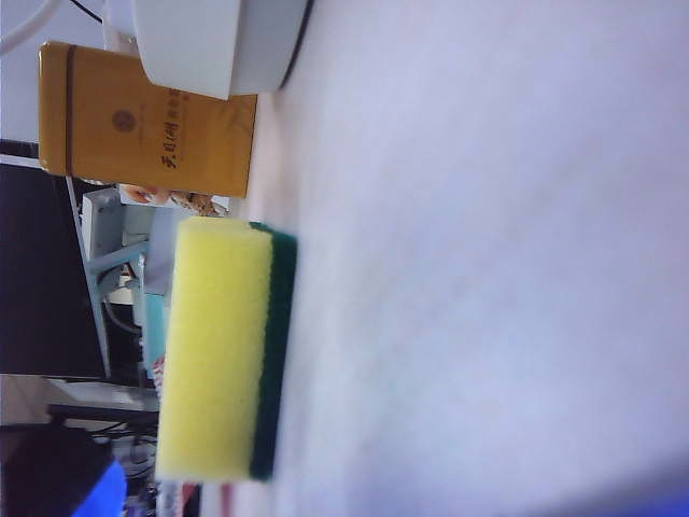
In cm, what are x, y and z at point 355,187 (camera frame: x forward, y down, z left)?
(8.9, -1.3, -0.1)

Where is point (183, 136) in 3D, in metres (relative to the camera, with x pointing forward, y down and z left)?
(0.322, -0.079, 0.110)

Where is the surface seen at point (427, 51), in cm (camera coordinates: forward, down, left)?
(6.5, -2.7, -1.0)

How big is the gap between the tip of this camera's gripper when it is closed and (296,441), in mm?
21

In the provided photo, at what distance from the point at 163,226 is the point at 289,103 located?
503mm

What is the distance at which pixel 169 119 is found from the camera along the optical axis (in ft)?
1.038

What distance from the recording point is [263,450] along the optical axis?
134 mm

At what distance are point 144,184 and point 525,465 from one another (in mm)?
341

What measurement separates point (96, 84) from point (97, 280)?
16.74 inches

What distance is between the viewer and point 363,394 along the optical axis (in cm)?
7.4

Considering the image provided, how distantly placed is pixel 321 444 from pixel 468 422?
57mm

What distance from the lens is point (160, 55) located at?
15.5 centimetres

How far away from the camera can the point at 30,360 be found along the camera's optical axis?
0.735m

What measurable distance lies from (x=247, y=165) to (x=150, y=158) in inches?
2.45

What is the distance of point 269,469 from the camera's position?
13.7 centimetres

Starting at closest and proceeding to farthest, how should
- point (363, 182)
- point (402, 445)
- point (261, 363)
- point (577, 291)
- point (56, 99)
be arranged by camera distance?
point (577, 291) → point (402, 445) → point (363, 182) → point (261, 363) → point (56, 99)

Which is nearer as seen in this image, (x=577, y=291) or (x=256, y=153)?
(x=577, y=291)

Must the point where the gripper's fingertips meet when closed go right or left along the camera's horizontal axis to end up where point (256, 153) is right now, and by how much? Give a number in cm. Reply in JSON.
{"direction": "left", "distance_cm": 5.1}

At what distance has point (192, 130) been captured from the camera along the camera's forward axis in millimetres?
322

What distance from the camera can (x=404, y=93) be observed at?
0.071 meters

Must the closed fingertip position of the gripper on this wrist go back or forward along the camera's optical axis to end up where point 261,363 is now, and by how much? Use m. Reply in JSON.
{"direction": "forward", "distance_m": 0.037}

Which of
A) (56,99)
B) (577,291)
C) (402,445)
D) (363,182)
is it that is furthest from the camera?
(56,99)

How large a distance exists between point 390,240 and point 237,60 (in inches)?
4.37

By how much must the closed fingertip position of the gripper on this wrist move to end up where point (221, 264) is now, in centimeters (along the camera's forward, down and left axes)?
(3.4, -3.5, 2.5)

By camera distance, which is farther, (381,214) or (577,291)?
(381,214)

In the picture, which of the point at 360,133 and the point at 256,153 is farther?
the point at 256,153

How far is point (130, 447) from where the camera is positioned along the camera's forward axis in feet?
3.540
